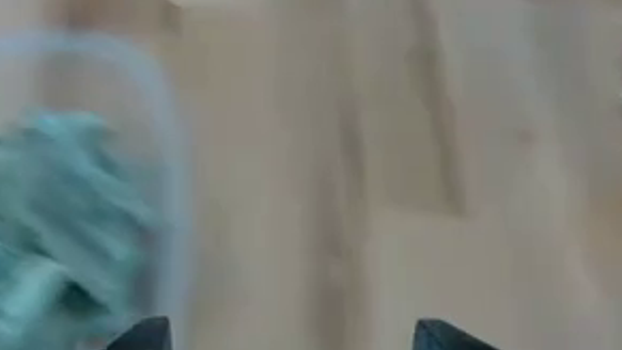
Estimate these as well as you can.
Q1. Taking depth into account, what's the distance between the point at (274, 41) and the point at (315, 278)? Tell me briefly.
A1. I get 0.122 m.

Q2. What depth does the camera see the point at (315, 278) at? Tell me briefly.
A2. It's 0.258 m away.

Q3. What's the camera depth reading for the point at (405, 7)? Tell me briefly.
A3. The point at (405, 7) sits about 0.354 m away.

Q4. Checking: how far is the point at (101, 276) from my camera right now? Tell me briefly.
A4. That's 0.216 m.

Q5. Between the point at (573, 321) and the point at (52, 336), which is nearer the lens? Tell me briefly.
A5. The point at (52, 336) is in front.

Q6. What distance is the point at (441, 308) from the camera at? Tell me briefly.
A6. 0.261 m or so.

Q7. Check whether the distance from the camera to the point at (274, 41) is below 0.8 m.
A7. yes

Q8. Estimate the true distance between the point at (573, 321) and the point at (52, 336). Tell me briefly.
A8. 0.190 m

